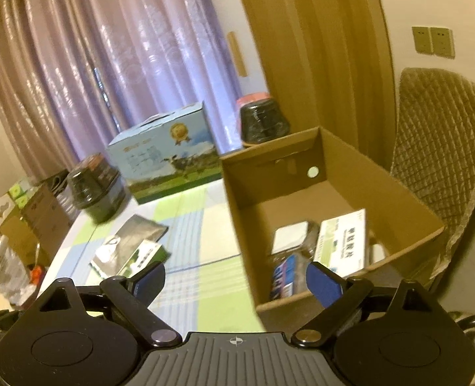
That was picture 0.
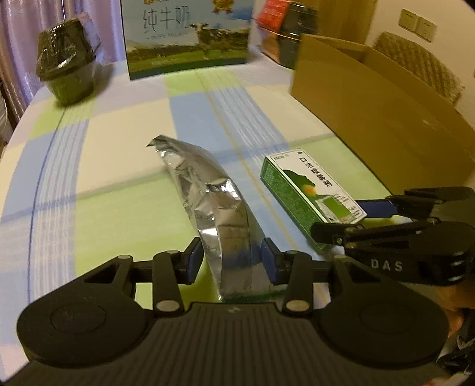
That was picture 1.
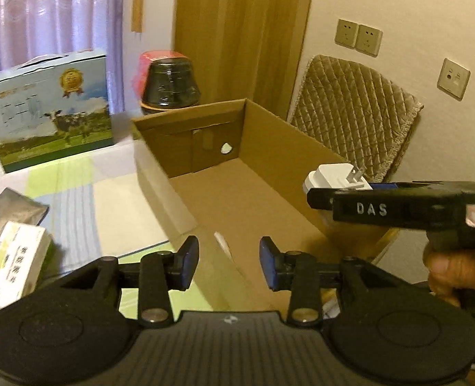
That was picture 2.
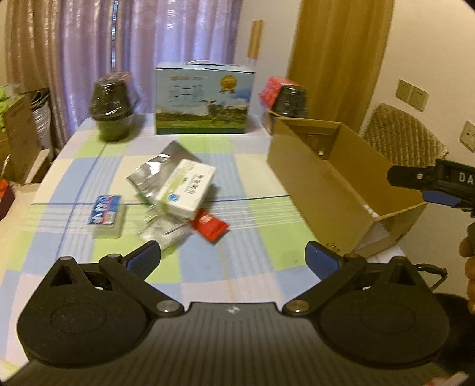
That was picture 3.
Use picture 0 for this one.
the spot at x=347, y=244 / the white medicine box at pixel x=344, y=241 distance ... 0.9 centimetres.
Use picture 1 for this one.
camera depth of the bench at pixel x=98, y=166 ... 25.0 centimetres.
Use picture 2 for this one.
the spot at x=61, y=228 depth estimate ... 32.6 centimetres.
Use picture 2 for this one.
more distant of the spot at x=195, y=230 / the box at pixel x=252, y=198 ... The box at pixel x=252, y=198.
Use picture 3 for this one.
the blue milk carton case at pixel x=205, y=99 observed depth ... 57.8 centimetres.
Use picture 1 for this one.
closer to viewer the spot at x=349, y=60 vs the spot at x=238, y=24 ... The spot at x=349, y=60.
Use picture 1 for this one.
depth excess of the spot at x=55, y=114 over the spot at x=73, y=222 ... 11.6 centimetres.
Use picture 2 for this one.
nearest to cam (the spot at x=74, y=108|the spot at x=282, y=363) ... The spot at x=282, y=363.
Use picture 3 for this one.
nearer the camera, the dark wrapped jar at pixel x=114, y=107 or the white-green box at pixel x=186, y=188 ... The white-green box.
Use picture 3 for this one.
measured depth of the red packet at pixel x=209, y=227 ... 36.3 centimetres.
